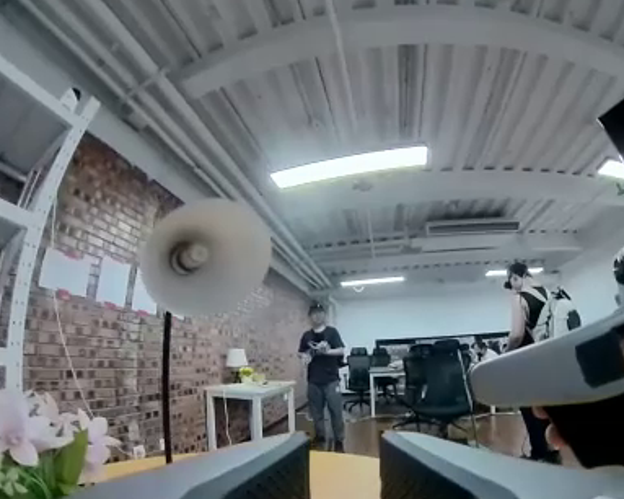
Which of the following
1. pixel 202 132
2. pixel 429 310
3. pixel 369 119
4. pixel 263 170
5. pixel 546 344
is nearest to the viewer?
pixel 546 344

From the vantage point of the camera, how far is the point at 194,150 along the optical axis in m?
1.865

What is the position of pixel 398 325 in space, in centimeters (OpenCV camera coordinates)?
(171.6, 146.6, 449.8)

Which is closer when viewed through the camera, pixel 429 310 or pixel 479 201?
pixel 479 201

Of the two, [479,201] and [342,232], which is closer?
[479,201]

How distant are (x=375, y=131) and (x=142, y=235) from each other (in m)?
2.094

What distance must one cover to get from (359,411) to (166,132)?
451.5 cm

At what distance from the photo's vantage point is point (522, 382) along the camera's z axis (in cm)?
7.5

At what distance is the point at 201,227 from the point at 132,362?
1.665 metres

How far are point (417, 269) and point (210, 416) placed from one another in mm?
4422

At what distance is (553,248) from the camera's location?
3196 millimetres

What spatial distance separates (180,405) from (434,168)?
130.98 inches

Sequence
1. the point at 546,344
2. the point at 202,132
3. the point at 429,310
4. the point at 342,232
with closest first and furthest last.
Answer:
the point at 546,344, the point at 202,132, the point at 342,232, the point at 429,310

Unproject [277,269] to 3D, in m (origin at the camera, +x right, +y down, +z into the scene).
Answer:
(-0.538, 0.309, 3.859)

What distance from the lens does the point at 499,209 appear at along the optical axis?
10.010 ft

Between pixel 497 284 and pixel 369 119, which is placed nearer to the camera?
pixel 369 119

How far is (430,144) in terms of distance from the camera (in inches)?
89.07

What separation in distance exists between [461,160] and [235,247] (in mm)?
2844

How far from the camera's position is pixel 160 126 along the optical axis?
5.322 feet

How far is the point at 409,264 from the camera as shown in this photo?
4.685 metres

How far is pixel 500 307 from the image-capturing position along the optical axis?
4.037 metres

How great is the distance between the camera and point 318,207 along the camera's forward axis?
2855 millimetres

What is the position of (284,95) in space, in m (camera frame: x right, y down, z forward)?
(-0.234, -1.236, 1.913)
